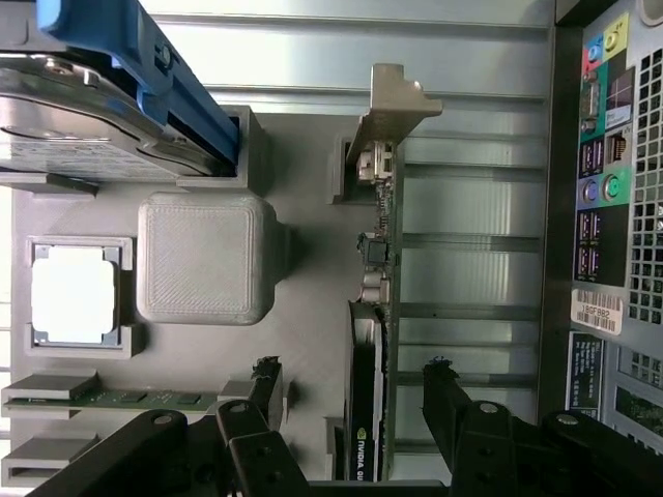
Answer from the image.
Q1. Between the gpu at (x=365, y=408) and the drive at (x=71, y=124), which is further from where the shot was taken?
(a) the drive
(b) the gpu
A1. b

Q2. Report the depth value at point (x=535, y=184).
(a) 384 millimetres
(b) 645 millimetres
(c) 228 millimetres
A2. c

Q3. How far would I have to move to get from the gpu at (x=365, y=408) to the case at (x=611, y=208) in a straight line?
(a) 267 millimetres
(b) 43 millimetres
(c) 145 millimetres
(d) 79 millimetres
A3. c

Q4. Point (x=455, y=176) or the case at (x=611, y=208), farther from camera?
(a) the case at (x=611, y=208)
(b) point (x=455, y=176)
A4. b

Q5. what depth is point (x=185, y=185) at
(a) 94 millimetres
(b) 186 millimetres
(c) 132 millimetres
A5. b

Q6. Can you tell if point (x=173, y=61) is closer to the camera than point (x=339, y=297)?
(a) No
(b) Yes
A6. b

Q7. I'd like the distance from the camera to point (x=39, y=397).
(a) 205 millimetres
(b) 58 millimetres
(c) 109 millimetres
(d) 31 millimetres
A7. a

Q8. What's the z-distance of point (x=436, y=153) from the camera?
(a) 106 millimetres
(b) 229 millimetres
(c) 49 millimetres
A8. b

